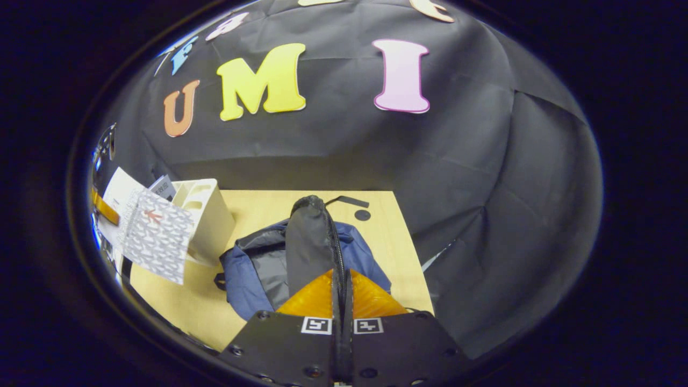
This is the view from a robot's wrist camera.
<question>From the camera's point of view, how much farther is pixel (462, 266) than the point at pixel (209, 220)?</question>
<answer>~249 millimeters.</answer>
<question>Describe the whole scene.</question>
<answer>A blue, grey and black bag lies on a light wooden table, with a two-fingered gripper in front of it. To the left are a pale, box-like holder and a patterned sheet or pouch with a red mark. Behind the table hangs a black cloth with colourful letters on it.</answer>
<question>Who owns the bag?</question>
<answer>I can't tell from the photo who owns it.</answer>
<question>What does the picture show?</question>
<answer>A fisheye view of a gripper with orange fingers over a blue and black bag on a light wooden table, with colourful letters on a black cloth behind.</answer>
